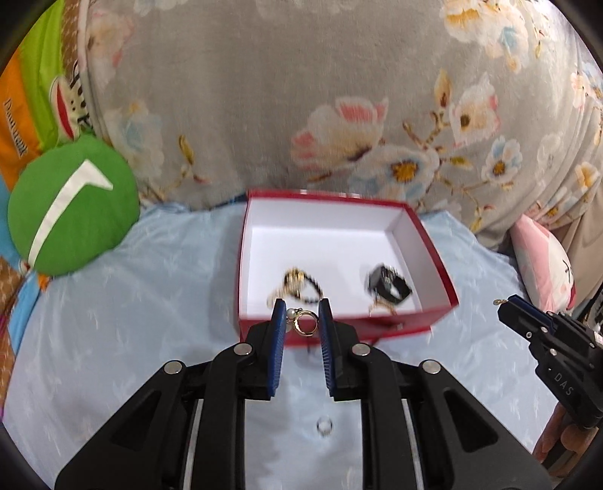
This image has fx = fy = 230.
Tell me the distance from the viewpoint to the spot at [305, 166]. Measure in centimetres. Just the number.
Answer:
46.7
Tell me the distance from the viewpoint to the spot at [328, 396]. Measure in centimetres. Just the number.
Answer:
25.8
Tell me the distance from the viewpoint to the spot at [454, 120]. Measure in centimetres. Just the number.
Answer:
36.2
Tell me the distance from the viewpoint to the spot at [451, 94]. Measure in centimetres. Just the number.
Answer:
31.8
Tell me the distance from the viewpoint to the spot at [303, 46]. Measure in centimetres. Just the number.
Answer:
27.0
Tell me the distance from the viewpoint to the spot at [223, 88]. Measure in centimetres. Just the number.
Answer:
32.0
